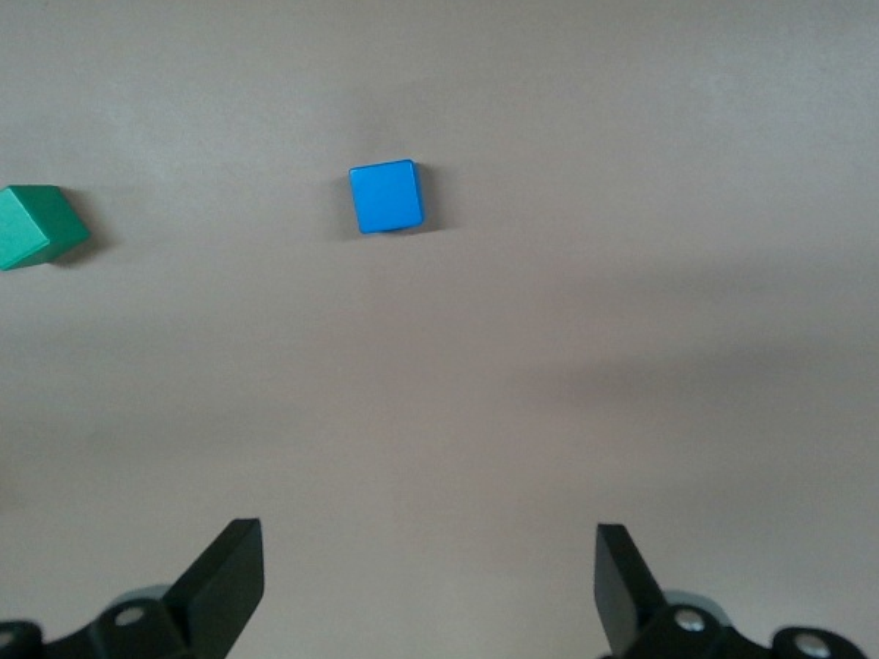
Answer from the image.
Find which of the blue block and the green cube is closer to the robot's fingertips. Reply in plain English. I'd say the blue block.
